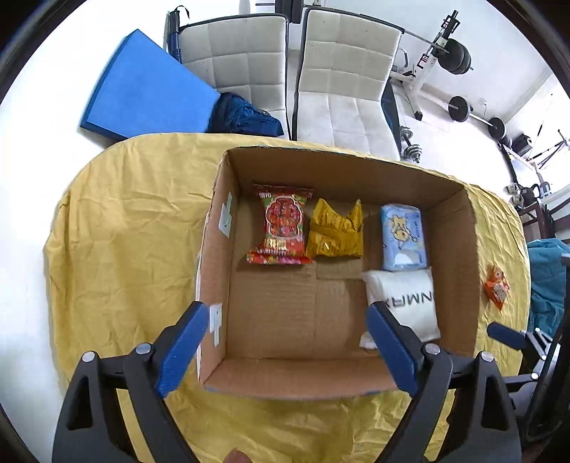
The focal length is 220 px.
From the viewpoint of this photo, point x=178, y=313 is 10.6 inches away.
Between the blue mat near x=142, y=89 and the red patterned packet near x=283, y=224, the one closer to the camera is the red patterned packet.
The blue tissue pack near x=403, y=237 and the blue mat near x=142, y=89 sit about 24.7 inches from each other.
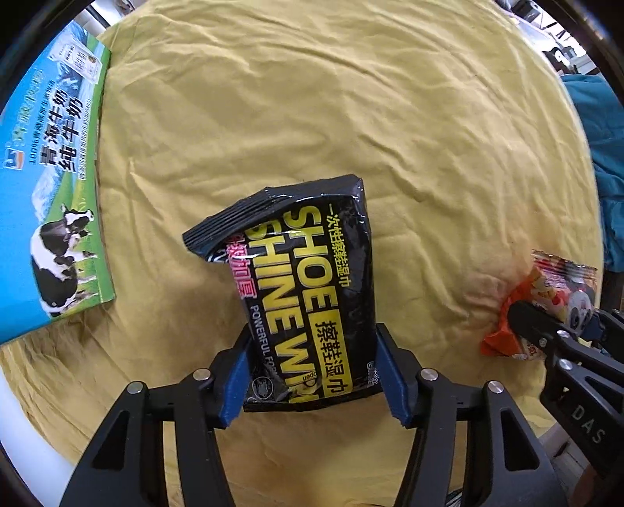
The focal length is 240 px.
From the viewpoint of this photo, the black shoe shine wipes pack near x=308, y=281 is 3.7 inches away.
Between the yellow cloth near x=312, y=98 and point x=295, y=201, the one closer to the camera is point x=295, y=201.
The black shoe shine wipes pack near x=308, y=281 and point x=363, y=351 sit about 1.6 inches from each other.
